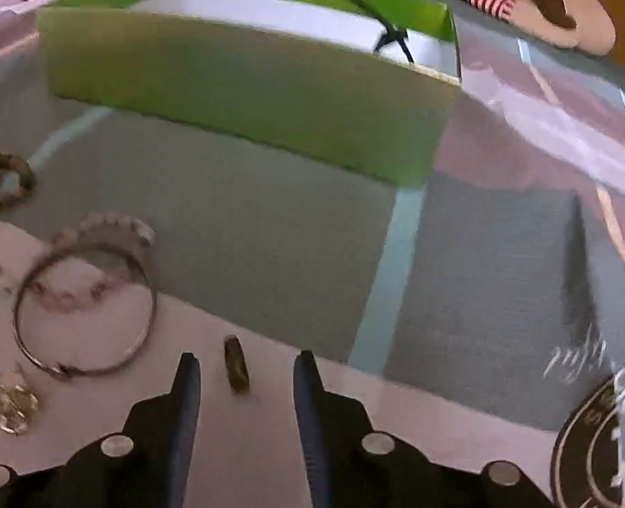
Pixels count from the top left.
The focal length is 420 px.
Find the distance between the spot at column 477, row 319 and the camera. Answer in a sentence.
The estimated depth of the spot at column 477, row 319 from the camera is 0.183m.
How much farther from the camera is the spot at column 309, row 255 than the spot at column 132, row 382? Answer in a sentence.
The offset in depth of the spot at column 309, row 255 relative to the spot at column 132, row 382 is 0.057m.
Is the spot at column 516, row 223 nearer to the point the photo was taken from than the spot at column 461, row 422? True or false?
false
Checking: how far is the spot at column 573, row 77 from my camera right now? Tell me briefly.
The spot at column 573, row 77 sits 0.528m from the camera.
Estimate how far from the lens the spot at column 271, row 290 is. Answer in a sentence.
The camera sees the spot at column 271, row 290 at a depth of 0.175m.
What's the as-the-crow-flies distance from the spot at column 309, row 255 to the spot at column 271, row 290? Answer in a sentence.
From the spot at column 309, row 255 to the spot at column 271, row 290 it is 0.027m.
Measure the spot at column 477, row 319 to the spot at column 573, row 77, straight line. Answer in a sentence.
Measured point to point, the spot at column 477, row 319 and the spot at column 573, row 77 are 0.573m apart.
